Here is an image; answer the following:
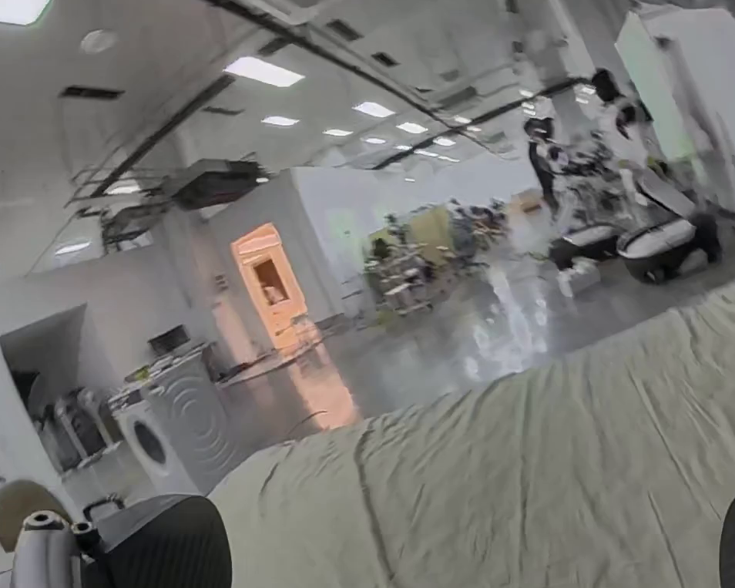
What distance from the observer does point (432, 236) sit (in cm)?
723.1

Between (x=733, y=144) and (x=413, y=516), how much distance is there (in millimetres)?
3543

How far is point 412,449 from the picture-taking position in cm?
104.1

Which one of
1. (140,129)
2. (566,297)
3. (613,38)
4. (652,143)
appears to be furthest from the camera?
(140,129)

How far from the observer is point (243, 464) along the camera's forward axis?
152.8 centimetres

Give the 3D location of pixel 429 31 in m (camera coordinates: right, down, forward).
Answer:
(0.990, -5.209, 7.668)

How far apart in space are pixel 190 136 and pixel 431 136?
4.57 meters

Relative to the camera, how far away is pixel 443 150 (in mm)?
7689

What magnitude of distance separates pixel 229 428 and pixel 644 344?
285.8 centimetres

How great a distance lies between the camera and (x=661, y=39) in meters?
3.03

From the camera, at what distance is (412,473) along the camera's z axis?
92.3 centimetres

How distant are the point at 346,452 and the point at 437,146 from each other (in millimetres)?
7364

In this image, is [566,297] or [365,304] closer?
[566,297]

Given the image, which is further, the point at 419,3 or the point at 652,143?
the point at 419,3

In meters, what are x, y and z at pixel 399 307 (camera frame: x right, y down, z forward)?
(0.448, 0.197, 6.210)

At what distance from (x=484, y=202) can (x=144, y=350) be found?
6563 mm

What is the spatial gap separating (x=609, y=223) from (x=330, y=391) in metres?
3.19

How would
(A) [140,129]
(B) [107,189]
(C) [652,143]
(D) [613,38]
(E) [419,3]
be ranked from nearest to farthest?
(C) [652,143]
(D) [613,38]
(B) [107,189]
(E) [419,3]
(A) [140,129]

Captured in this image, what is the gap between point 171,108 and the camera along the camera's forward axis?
724.3 centimetres

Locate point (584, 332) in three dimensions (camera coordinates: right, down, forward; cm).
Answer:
(134.2, 24.9, 248.5)

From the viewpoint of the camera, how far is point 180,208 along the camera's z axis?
776.9 centimetres

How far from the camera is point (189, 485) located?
8.736ft

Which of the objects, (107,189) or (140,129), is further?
(140,129)
